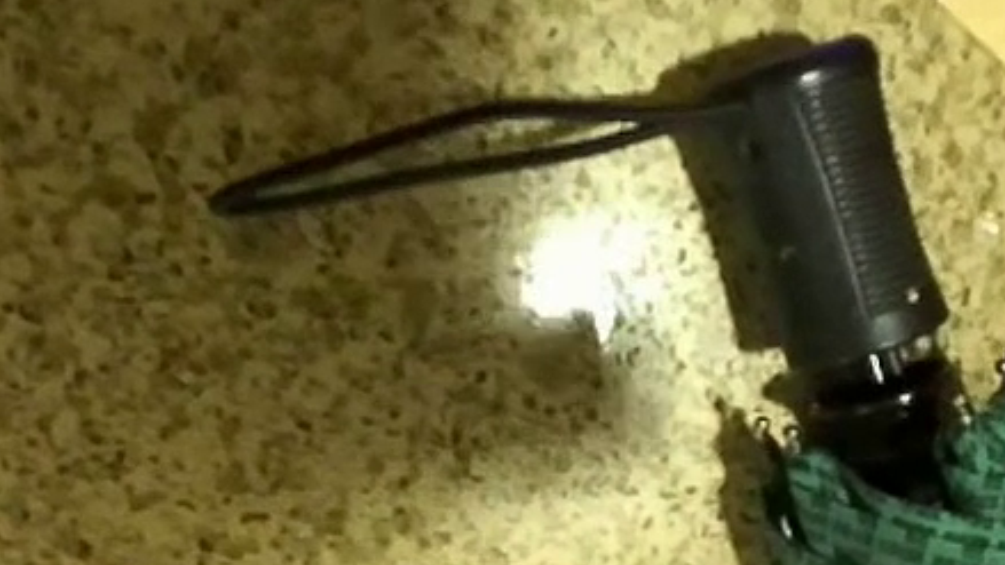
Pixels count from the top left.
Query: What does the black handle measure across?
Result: 1.2 inches
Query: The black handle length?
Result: 2.2 inches
